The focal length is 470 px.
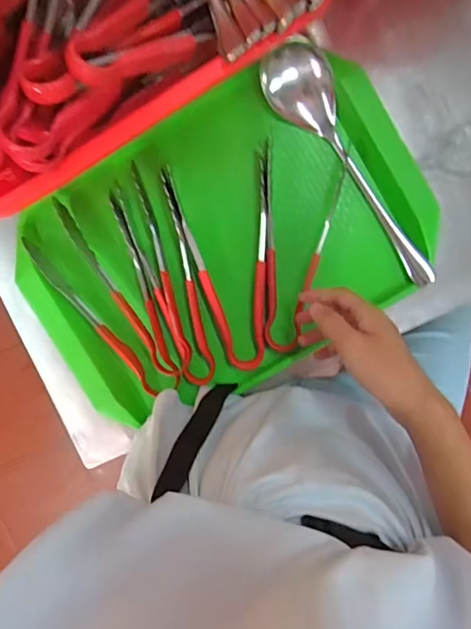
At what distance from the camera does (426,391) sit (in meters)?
0.365

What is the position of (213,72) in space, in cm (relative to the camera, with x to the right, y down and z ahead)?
(-1.9, -20.8, 40.7)

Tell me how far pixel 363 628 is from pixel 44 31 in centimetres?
48.8

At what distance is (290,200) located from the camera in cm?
53.1

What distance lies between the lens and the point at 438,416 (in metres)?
0.354

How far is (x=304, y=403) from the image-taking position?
0.476 meters

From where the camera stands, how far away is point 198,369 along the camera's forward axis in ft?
1.721

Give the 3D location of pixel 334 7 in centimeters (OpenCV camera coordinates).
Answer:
(10.7, -33.1, 51.0)

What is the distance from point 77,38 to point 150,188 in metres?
0.174

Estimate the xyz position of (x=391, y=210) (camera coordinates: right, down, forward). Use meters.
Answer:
(0.169, -0.113, 0.511)

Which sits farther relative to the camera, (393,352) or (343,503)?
(393,352)

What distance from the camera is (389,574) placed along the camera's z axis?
0.262 metres

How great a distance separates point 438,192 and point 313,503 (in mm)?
367

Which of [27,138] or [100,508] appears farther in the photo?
[27,138]

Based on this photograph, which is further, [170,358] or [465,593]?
[170,358]

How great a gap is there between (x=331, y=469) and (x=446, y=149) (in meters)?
0.369

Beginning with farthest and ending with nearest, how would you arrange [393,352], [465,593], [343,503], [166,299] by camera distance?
1. [166,299]
2. [393,352]
3. [343,503]
4. [465,593]

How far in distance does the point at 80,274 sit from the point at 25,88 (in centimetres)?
21.8

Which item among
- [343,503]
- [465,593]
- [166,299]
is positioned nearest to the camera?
[465,593]

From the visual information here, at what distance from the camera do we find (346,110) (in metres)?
0.498

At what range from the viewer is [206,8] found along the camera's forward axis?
1.409 ft

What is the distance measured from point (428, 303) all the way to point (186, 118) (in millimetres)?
336

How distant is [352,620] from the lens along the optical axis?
0.765ft
